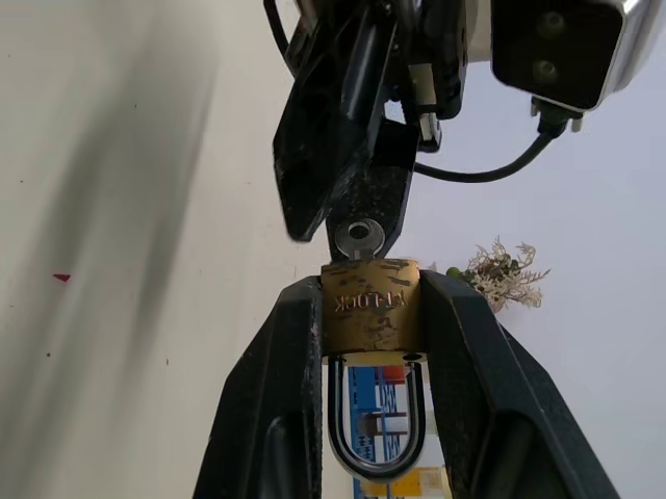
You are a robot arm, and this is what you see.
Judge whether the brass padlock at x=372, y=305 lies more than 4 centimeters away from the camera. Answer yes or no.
Yes.

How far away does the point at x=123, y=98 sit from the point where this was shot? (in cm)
Roughly 17.8 centimeters.

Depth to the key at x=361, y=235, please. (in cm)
Roughly 12.4 centimeters.

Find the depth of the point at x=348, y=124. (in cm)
Roughly 9.3 centimeters.

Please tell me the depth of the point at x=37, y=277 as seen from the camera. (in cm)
Roughly 12.5 centimeters.

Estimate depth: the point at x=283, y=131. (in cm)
Roughly 9.8 centimeters.

